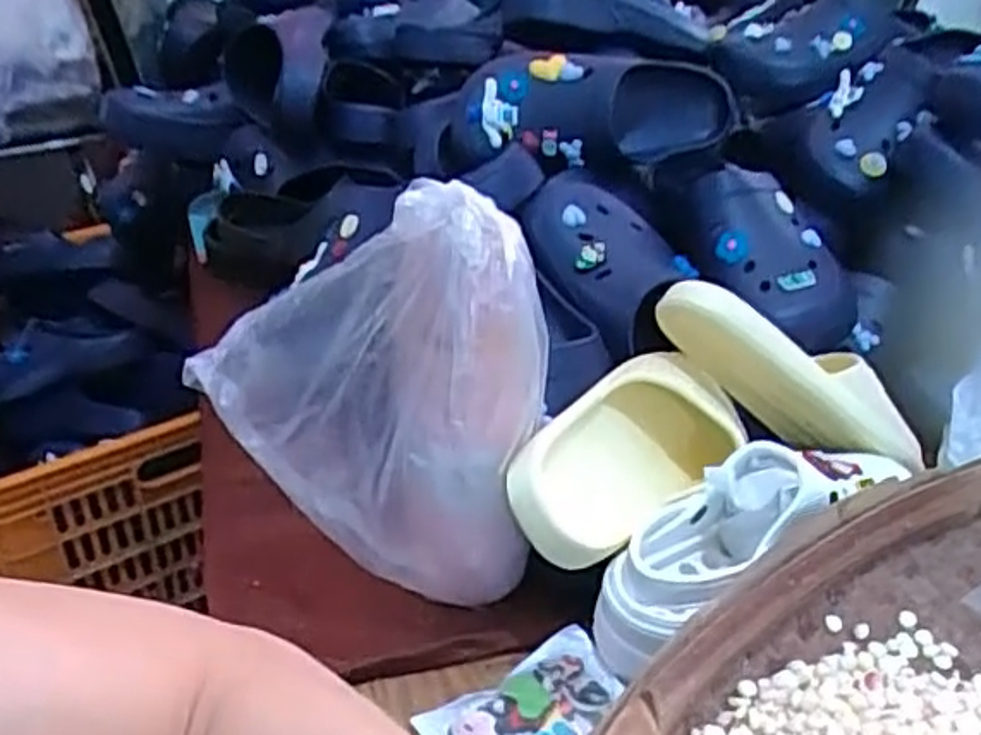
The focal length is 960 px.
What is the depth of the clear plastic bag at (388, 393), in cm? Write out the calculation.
Opposite edges: (280, 293), (515, 589)
Actual size ~ 21.7 cm
Size in pixels = sqrt((515 - 280)**2 + (589 - 293)**2) = 378 px
Depth = focal length * actual size / size in pixels = 960 * 21.7 / 378 = 55.1 cm
